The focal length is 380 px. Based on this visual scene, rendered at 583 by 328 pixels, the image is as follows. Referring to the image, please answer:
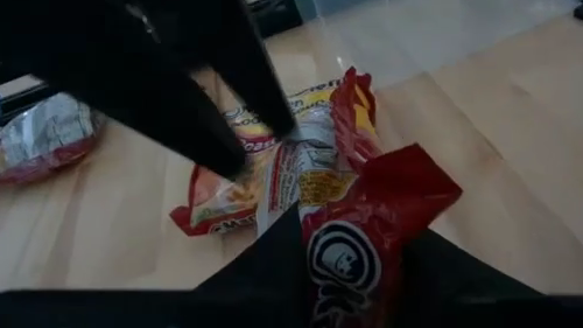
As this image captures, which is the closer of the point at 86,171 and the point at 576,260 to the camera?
the point at 576,260

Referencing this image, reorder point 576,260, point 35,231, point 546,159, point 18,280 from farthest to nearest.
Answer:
point 35,231 → point 18,280 → point 546,159 → point 576,260

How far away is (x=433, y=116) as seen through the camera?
26.8cm

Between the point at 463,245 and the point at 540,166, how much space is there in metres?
0.071

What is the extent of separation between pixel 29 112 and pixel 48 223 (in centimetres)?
12.7

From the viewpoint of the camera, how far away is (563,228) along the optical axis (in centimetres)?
18.4

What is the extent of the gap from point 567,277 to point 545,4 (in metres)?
0.255

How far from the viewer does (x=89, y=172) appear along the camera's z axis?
1.177 ft

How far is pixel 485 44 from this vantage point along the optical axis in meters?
0.303

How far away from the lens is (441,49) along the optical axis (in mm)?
314

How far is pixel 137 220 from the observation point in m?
0.292

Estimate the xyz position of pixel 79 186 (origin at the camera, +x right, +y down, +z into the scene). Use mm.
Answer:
(-189, 20, 348)

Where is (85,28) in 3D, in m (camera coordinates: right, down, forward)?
(-0.031, -0.021, 0.059)

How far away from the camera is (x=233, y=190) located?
23.2 centimetres

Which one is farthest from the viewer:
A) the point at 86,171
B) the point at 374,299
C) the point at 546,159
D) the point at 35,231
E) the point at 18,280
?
the point at 86,171

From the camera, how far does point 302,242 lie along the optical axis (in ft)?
0.257

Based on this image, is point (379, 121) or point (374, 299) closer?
point (374, 299)

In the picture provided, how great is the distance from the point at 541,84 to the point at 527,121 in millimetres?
41

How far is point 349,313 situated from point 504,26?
0.319 m

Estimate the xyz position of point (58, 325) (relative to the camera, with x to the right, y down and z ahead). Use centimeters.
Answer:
(-2.1, 1.5, 3.6)

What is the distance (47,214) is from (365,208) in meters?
0.344

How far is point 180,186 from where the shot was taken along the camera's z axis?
0.997 ft
